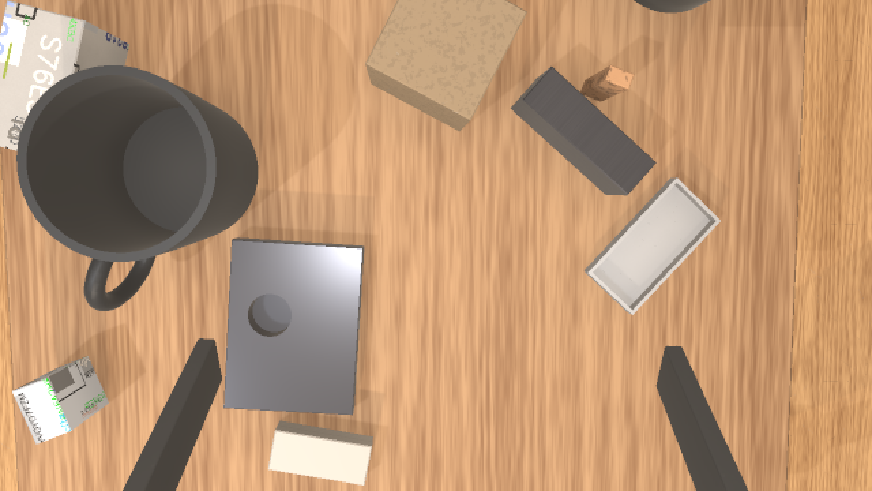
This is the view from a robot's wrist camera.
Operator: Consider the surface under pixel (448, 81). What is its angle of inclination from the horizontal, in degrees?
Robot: 0°
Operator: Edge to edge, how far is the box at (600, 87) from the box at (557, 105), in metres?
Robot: 0.01m
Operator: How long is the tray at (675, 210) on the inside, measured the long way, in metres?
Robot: 0.08m
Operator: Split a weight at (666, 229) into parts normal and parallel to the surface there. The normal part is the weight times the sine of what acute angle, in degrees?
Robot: 90°
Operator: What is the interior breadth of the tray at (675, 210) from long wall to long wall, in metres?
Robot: 0.04m
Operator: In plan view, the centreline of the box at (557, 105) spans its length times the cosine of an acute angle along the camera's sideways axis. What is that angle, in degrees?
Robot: 41°
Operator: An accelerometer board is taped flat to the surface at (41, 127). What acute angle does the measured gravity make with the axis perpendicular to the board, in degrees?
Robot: 89°
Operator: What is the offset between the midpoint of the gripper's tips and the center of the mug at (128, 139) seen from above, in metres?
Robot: 0.15m
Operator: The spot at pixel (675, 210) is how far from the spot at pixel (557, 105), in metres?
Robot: 0.12m
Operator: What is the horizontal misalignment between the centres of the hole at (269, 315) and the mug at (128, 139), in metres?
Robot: 0.10m
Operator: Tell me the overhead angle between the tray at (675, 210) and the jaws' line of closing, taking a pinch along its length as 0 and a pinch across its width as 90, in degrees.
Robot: 48°
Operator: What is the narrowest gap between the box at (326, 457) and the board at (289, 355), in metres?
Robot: 0.01m
